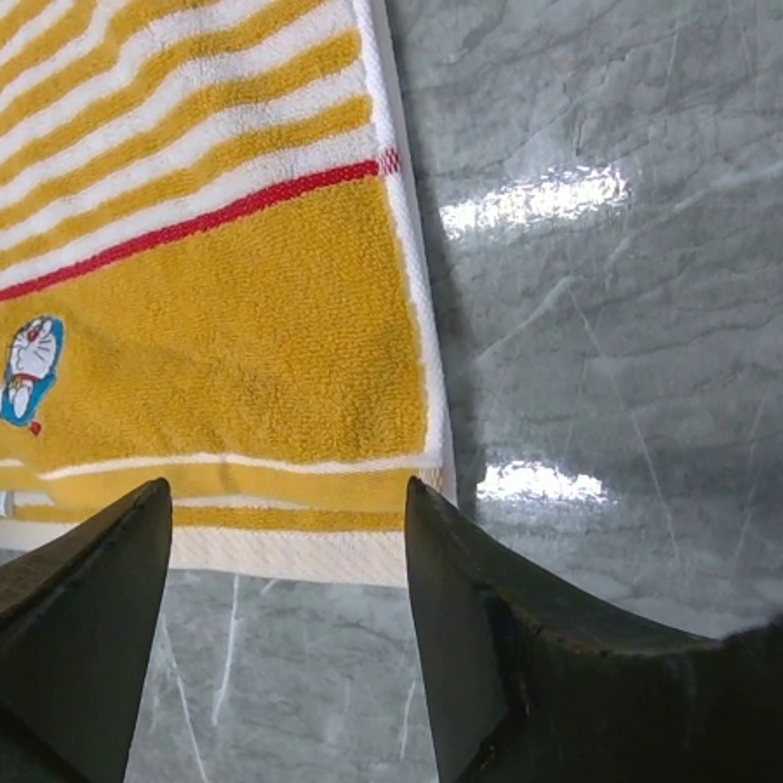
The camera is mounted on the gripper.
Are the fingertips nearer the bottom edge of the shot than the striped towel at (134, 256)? yes
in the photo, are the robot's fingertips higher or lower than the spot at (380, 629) higher
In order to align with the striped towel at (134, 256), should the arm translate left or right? left
